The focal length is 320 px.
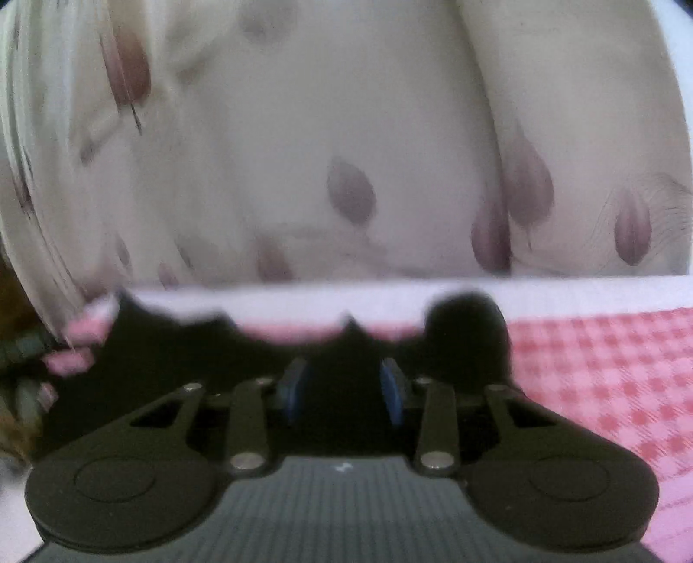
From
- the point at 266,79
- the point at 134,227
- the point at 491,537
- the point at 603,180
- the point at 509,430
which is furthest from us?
the point at 134,227

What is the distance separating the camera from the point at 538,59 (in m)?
0.161

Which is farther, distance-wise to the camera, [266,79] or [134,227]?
[134,227]

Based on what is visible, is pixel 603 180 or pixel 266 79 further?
pixel 266 79

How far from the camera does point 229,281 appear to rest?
44.2 cm

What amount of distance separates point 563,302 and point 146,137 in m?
0.498

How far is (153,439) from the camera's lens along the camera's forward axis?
2.25 inches

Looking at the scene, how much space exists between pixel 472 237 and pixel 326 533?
314 mm

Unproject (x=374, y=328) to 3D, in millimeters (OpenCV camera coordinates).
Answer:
(28, 37, 312)

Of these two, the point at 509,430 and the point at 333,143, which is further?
the point at 333,143

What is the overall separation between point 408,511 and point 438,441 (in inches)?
0.78

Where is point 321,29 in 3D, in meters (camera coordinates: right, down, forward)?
(-0.023, -0.251, 0.237)

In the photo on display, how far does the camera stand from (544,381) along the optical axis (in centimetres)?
19.4

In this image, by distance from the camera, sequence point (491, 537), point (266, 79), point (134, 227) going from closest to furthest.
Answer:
point (491, 537) < point (266, 79) < point (134, 227)

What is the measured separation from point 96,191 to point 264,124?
423mm

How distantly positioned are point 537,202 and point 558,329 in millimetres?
112

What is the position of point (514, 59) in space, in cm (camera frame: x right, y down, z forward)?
(12.8, -17.3, 17.2)

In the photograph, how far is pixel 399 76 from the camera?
0.246 metres

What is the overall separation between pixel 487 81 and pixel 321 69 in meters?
0.157

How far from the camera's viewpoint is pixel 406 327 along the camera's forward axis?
29.8 cm

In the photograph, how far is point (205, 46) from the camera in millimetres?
272

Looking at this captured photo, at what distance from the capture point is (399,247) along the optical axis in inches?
13.59

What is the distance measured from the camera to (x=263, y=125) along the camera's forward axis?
31.5cm
